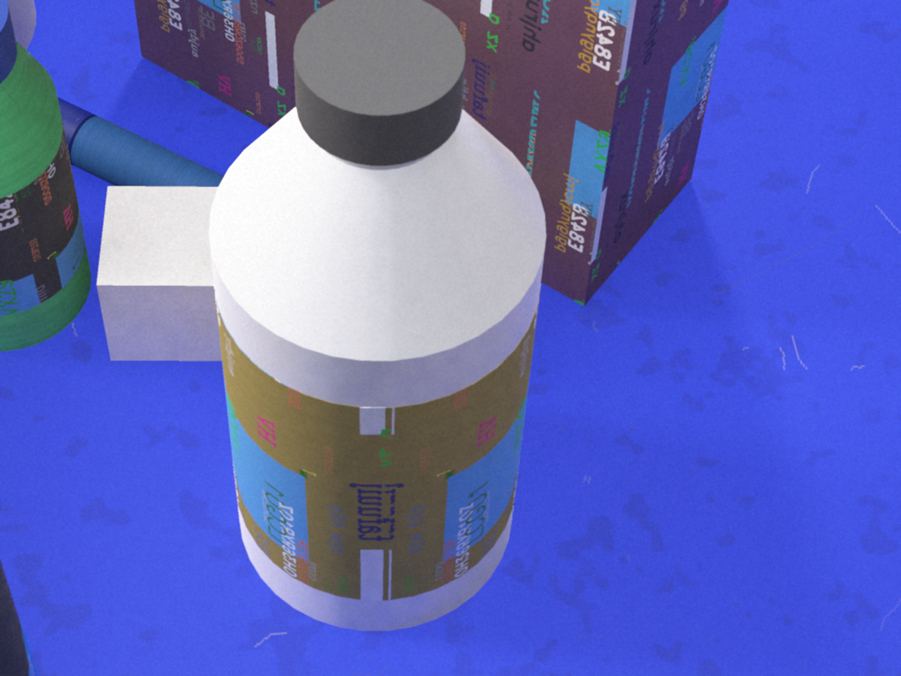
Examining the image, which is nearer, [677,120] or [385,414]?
[385,414]

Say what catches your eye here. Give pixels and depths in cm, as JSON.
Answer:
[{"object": "cube", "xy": [158, 274], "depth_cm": 45.5}]

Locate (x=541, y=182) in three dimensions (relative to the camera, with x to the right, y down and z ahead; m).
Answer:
(0.023, -0.038, 0.467)

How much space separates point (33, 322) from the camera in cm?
47.3

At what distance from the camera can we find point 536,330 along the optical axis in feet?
1.601

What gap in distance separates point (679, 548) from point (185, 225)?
0.471 feet

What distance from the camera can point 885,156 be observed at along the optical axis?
0.528m

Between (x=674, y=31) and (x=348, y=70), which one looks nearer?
(x=348, y=70)

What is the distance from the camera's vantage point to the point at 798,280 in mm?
501

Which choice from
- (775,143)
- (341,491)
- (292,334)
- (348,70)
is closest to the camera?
(348,70)

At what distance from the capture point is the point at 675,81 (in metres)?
0.461

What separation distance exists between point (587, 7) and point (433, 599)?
0.449 feet

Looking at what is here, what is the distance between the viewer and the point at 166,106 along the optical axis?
529 millimetres

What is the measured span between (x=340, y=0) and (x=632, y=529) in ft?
0.558

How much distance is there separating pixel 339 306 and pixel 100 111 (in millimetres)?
206

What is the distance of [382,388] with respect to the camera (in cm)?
35.6

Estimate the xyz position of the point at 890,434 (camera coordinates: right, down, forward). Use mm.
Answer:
(110, 24, 473)

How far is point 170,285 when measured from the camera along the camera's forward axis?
453 millimetres
